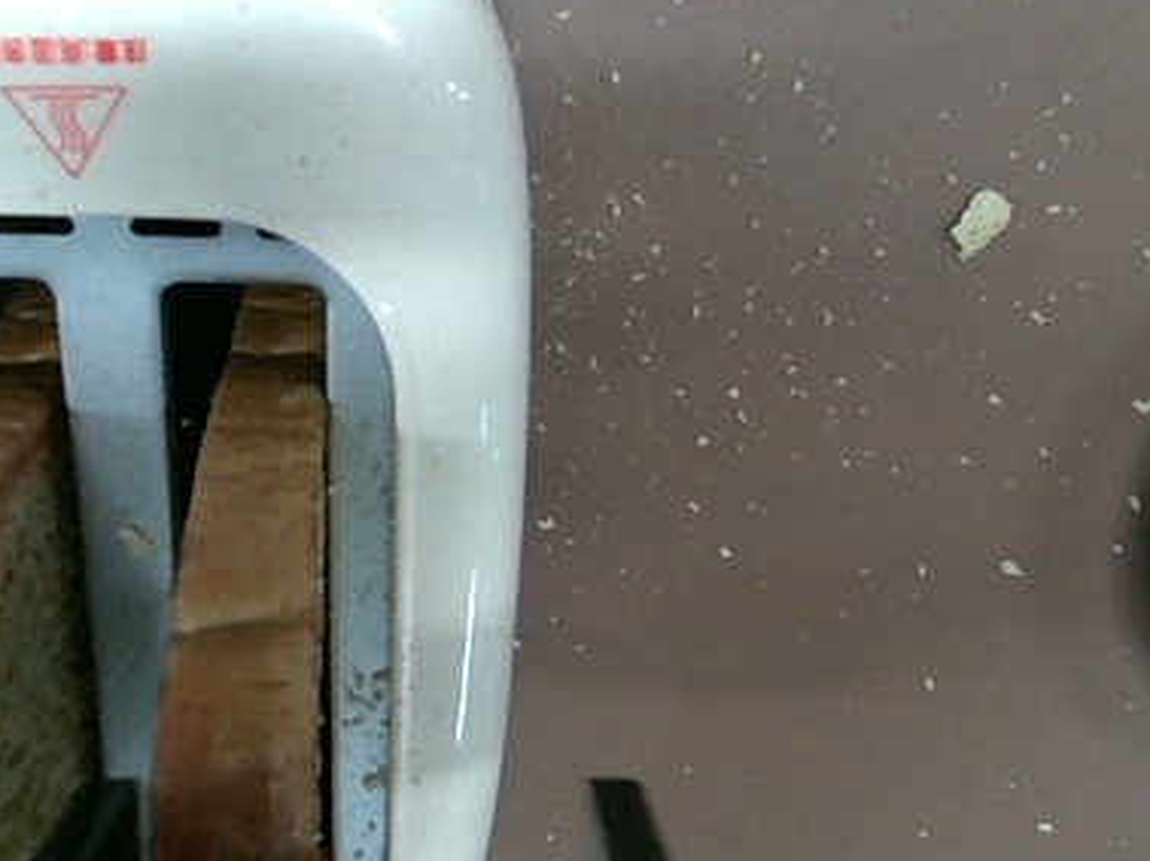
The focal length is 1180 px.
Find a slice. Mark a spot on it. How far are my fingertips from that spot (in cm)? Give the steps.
Where the fingertips would meet: pixel (361, 832), depth ≈ 16.4 cm
Slice: pixel (232, 792), depth ≈ 12.9 cm
Ahead = object depth - fingertip depth = 12.9 - 16.4 = -3.5 cm
Right of the fingertips ≈ -1.2 cm
Down from the fingertips ≈ -1.8 cm
Total distance = √(ahead² + right² + down²) = √((-3.5)² + (-1.2)² + (-1.8)²) = 4.1 cm
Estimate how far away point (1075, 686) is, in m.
0.395
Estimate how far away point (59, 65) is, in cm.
16.3
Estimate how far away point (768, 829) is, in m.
0.415
